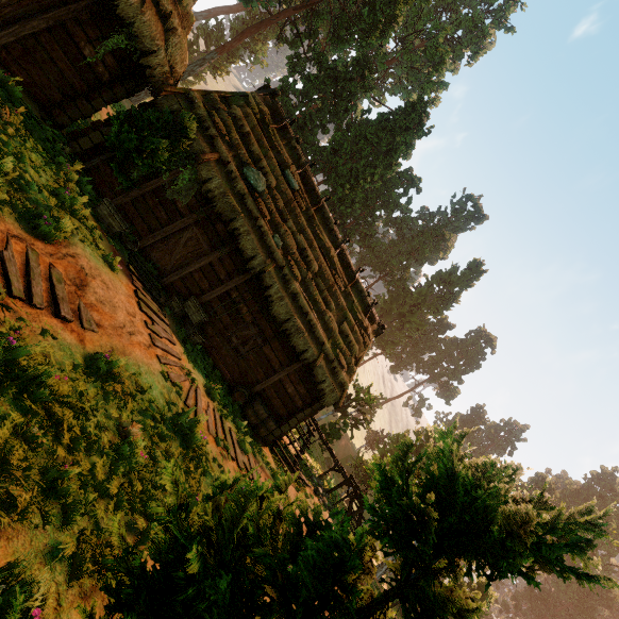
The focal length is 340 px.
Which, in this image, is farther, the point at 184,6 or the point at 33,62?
the point at 184,6

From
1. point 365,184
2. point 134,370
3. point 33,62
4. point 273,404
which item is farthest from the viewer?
point 365,184

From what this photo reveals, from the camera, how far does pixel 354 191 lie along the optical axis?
4151 cm

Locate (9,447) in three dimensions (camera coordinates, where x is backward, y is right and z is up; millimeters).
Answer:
(-3558, -3133, -1439)

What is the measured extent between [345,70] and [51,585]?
44.8 metres

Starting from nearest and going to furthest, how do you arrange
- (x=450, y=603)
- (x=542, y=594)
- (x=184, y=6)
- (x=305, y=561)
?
(x=305, y=561)
(x=450, y=603)
(x=184, y=6)
(x=542, y=594)

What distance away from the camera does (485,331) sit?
58.4m

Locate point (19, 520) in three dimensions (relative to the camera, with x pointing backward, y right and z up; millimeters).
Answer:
(-3176, -2710, -1977)

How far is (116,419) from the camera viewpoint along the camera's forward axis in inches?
211

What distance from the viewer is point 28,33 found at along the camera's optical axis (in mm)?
8434

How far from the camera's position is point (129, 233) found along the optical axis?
11.1 meters

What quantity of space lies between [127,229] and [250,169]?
4946 mm

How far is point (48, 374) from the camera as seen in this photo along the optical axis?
435 centimetres

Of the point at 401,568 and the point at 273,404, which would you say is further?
the point at 273,404

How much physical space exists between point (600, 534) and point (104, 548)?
4625 mm

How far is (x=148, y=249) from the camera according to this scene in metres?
11.6

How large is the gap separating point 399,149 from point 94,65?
35.2 meters

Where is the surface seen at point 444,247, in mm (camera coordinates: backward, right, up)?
(-63477, 25163, 11583)

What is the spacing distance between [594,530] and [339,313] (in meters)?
14.3

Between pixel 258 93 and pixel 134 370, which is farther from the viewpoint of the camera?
pixel 258 93

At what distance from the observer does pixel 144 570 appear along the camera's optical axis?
1.63m

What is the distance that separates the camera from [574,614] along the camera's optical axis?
46069mm

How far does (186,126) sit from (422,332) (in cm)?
5214
